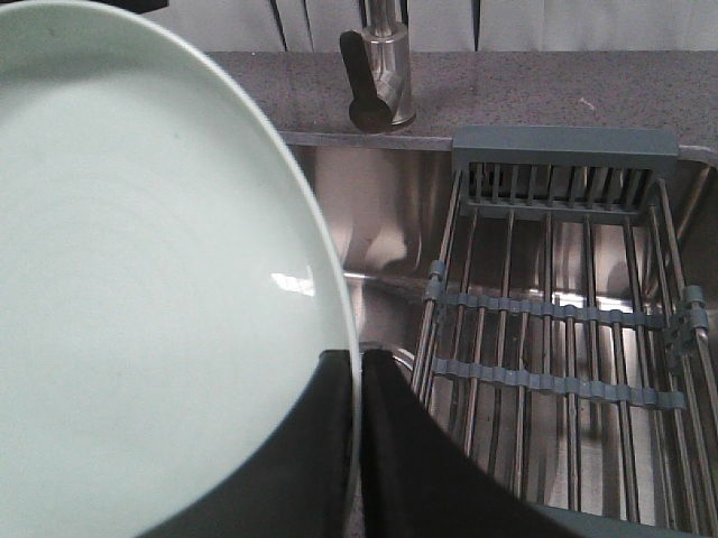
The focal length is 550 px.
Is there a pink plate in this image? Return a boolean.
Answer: False
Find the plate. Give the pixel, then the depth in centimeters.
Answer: (147, 258), 16.0 centimeters
